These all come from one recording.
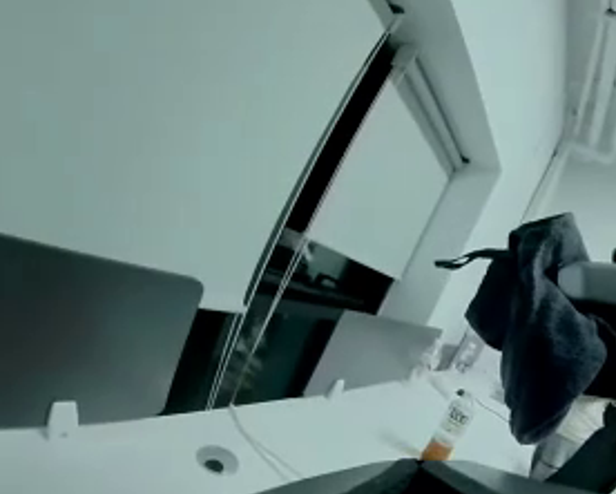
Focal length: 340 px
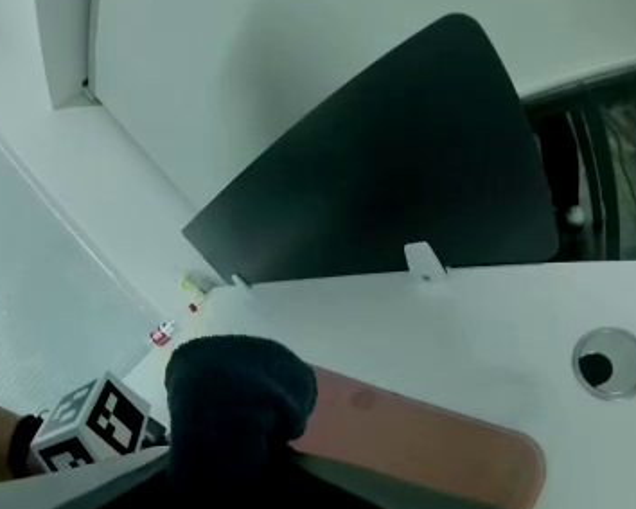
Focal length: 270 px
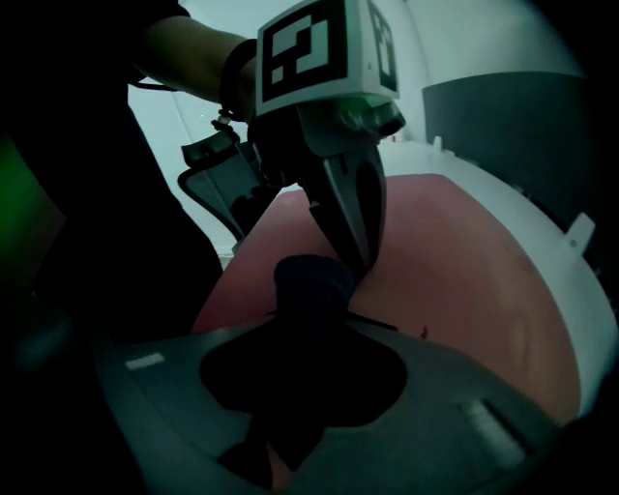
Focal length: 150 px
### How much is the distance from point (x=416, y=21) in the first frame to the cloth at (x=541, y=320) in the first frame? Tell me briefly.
865 millimeters

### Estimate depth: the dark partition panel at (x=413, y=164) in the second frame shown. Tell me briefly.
About 282 millimeters.

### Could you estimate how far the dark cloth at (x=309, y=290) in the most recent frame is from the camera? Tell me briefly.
Somewhere near 97 millimeters.

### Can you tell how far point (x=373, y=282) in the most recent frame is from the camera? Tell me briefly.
Approximately 118 millimeters.

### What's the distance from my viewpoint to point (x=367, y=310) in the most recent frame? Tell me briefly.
Its depth is about 102 millimeters.

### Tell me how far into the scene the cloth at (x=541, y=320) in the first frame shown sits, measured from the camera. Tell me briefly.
Estimated at 135 millimeters.

